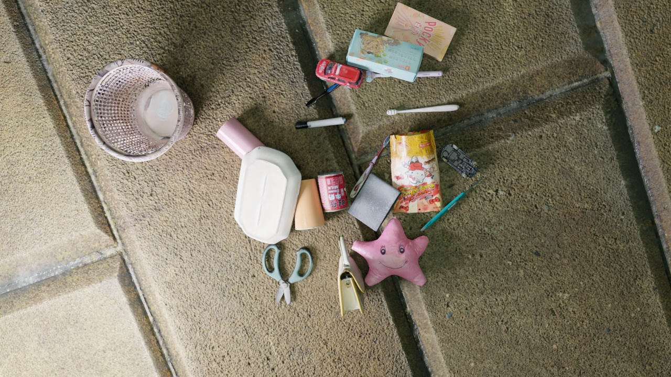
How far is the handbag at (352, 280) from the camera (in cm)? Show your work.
Opposite edges: (342, 235), (349, 311)
Physical span: about 18.6 cm
Span in the image = sqrt((349 - 342)^2 + (311 - 235)^2) = 76 px
Focal length: about 480 px
Distance from the camera = focal length * physical span / span in the image = 480 * 18.6 / 76 = 117.5 cm
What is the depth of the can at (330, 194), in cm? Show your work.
Opposite edges: (330, 172), (336, 211)
Physical span: about 9.9 cm
Span in the image = sqrt((336 - 330)^2 + (211 - 172)^2) = 39 px
Distance from the camera = focal length * physical span / span in the image = 480 * 9.9 / 39 = 121.8 cm
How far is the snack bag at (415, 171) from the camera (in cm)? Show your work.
Opposite edges: (414, 131), (419, 213)
Physical span: about 20.4 cm
Span in the image = sqrt((419 - 414)^2 + (213 - 131)^2) = 82 px
Distance from the camera = focal length * physical span / span in the image = 480 * 20.4 / 82 = 119.4 cm
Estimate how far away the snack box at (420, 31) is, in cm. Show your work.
Opposite edges: (390, 18), (449, 45)
Physical span: about 15.7 cm
Span in the image = sqrt((449 - 390)^2 + (45 - 18)^2) = 65 px
Distance from the camera = focal length * physical span / span in the image = 480 * 15.7 / 65 = 115.9 cm
